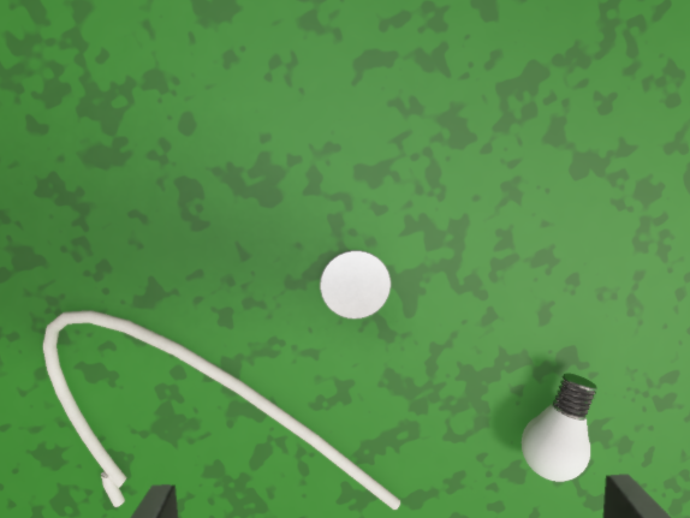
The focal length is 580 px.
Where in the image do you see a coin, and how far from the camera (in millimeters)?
(355, 284), 199 millimeters

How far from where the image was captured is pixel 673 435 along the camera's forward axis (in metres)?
0.22

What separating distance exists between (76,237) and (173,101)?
0.185 feet

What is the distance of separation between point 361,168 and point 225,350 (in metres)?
0.08

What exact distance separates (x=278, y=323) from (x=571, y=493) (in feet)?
0.43

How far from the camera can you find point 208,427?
21.1 centimetres

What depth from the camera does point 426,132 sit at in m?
0.19

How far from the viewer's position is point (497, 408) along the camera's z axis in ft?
0.71

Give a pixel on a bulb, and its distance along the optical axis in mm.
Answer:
[561, 432], 198 mm

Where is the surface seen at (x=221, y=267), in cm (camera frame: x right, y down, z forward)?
(-4.2, 0.3, 19.7)

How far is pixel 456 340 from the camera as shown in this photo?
0.684 ft

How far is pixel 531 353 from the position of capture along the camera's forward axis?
0.21 metres

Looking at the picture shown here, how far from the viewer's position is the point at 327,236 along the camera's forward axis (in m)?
0.20

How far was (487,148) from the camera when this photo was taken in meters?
0.19

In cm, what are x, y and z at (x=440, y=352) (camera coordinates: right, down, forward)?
(3.5, 3.4, 20.9)
